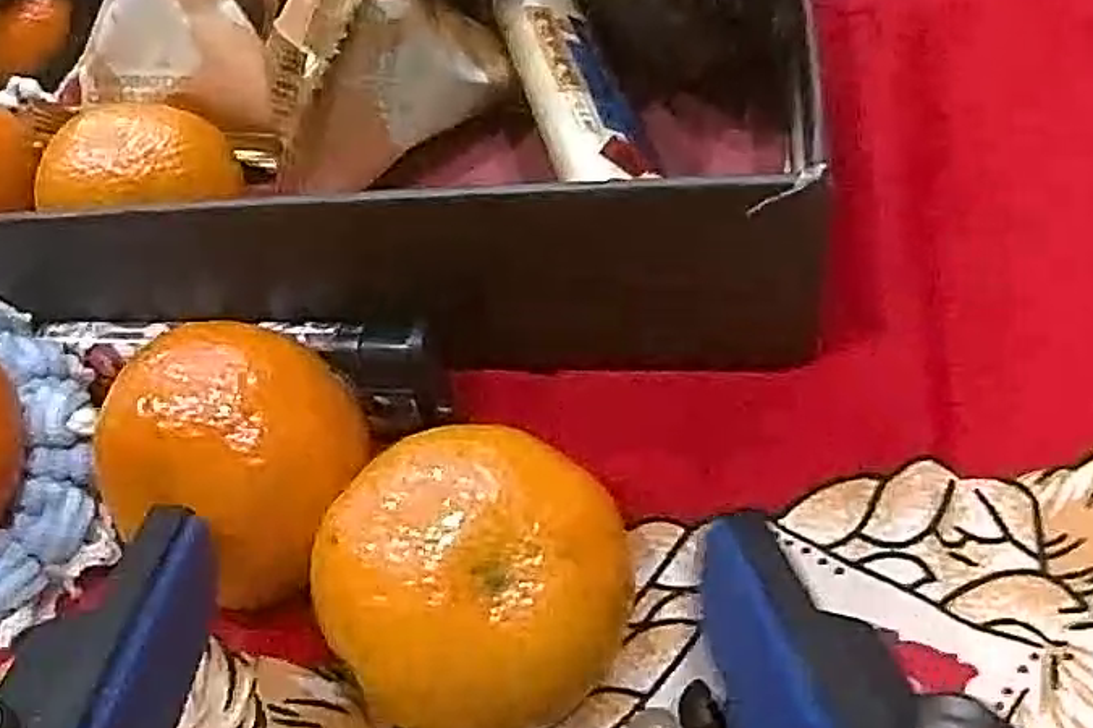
<question>Which side of the crocheted blue doily, right or left from the camera's view, is nearer to the mandarin seen at (x=468, y=568) for a hand to reach in?</question>
<answer>right</answer>
<question>Counting pixel columns from the left edge, does the mandarin seen at (x=468, y=568) sit in a lower-numbered column than the crocheted blue doily?</question>
<answer>no</answer>
